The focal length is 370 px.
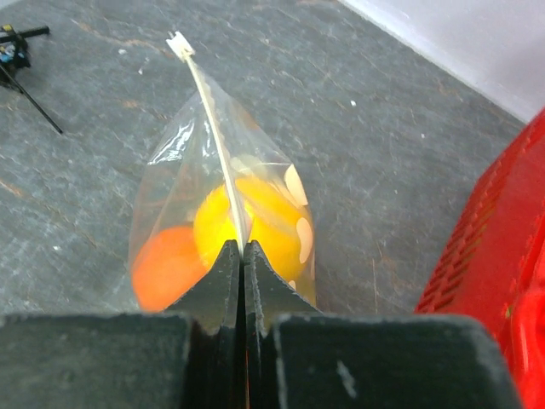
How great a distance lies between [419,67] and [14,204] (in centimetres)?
55.2

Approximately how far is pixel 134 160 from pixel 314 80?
0.26m

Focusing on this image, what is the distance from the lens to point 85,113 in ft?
1.45

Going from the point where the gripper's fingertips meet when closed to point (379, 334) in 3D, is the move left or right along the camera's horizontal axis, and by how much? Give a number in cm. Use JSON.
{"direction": "right", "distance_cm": 2.2}

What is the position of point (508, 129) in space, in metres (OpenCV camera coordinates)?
(0.311, -0.100, 0.507)

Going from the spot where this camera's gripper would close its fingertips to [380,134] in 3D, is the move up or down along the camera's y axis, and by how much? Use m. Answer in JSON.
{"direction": "up", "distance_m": 0.107}

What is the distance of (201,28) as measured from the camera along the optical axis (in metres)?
0.53

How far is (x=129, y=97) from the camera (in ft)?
1.51

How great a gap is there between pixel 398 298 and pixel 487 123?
0.28 metres

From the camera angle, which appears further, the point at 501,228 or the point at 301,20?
the point at 301,20

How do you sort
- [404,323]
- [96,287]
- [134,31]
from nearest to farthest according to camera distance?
[404,323] → [96,287] → [134,31]

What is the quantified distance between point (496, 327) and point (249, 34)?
0.49 m

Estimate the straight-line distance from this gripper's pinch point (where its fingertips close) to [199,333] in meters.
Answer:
0.11

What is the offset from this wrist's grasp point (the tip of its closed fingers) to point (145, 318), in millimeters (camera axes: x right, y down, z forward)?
(0, -7, -116)

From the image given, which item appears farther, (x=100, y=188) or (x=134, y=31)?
(x=134, y=31)

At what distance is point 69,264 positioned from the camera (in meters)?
0.36

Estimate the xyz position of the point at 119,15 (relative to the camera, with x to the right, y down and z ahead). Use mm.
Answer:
(-225, -278, 524)

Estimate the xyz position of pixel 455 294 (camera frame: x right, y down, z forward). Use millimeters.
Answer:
(134, 66, 280)

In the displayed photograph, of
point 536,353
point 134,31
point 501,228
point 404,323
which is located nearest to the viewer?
point 404,323

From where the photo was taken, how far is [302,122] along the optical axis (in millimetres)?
474

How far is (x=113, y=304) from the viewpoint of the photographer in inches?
13.73

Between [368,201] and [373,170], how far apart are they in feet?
0.14

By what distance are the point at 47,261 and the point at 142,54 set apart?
0.30m

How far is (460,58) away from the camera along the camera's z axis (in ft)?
1.79

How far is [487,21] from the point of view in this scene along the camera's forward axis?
0.50m

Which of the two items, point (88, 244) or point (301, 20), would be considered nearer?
point (88, 244)

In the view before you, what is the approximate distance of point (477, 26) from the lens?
50.8cm
